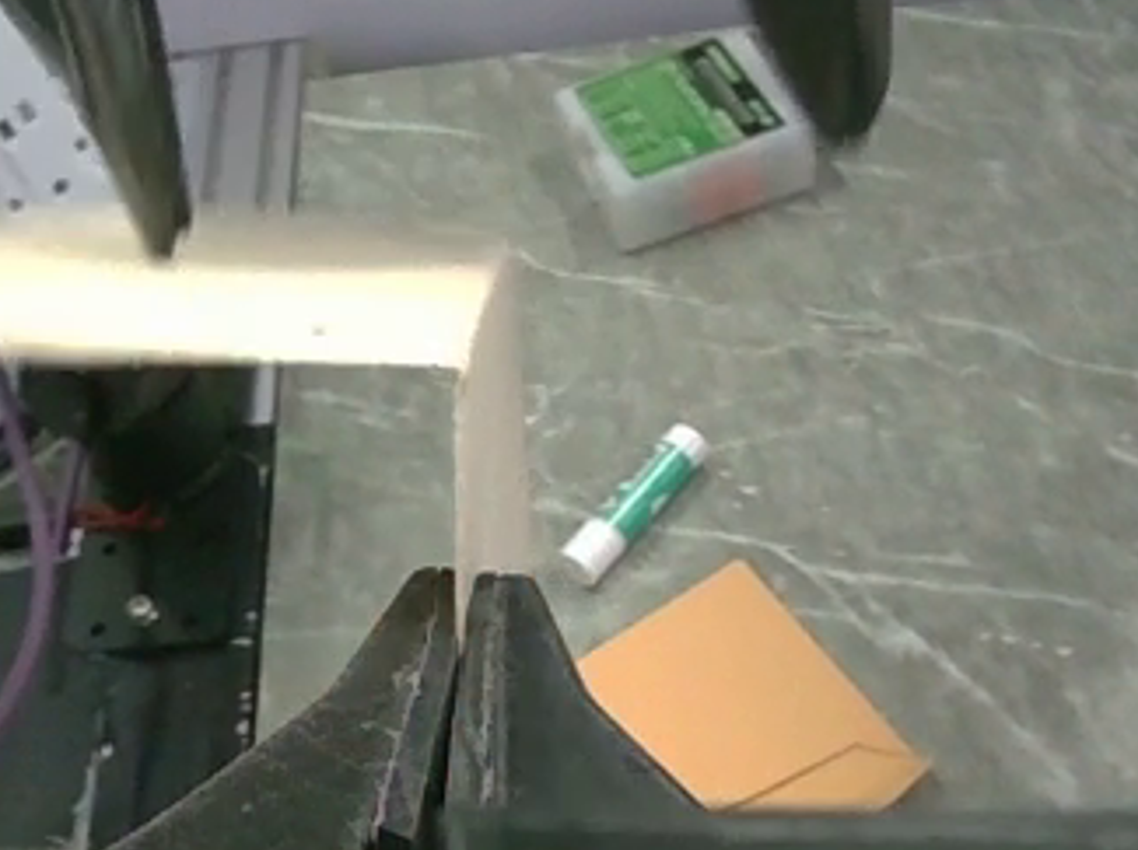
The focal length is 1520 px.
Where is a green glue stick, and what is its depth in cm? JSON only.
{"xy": [625, 515], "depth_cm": 63.9}
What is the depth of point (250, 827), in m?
0.085
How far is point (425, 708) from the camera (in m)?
0.106
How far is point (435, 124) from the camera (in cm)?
83.1
